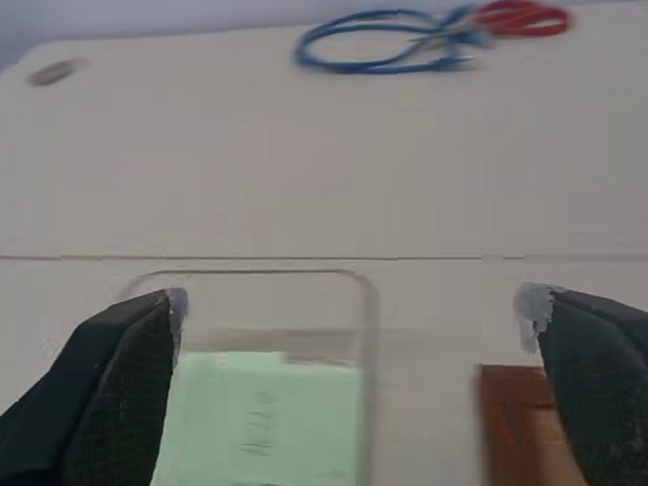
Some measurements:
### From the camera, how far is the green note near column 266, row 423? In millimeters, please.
226 mm

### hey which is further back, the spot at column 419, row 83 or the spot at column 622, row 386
the spot at column 419, row 83

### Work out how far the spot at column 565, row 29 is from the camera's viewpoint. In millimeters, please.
542 mm

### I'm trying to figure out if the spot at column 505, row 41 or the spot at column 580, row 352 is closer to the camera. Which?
the spot at column 580, row 352

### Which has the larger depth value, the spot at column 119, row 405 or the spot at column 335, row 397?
the spot at column 335, row 397

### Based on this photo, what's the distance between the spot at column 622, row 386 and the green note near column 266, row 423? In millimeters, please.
177 mm

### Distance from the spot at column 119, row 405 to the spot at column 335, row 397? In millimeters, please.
173 mm

